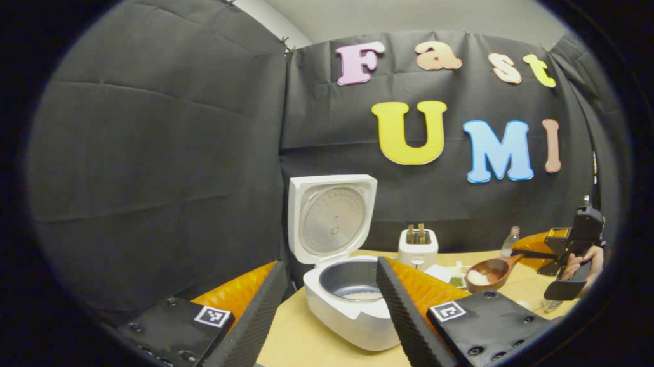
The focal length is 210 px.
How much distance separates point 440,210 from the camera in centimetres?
81.9

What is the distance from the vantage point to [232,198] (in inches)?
32.57

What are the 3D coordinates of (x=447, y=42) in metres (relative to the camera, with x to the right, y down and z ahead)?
(0.707, -0.920, 0.731)

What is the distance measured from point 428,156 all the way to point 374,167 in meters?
0.26

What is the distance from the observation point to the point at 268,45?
0.99m

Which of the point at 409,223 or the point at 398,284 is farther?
the point at 409,223

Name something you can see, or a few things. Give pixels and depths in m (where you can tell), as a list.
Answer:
- wooden spoon [488,272]
- rice cooker [353,310]: 0.335 m
- white toaster [418,247]: 0.602 m
- table [327,361]

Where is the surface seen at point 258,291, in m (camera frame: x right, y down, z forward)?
(-0.041, 0.074, 0.101)

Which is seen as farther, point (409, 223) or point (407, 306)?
point (409, 223)

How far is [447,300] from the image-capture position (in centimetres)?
7.6

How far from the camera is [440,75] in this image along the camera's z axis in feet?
2.55

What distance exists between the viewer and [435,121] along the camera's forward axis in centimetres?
79.3

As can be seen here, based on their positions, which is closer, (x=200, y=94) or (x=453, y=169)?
(x=200, y=94)

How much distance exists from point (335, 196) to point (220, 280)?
690 millimetres

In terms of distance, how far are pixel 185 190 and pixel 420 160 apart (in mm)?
979

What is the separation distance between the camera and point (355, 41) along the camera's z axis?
99.7 cm

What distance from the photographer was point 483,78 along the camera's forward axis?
2.186 feet

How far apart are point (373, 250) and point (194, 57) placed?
132.7 cm
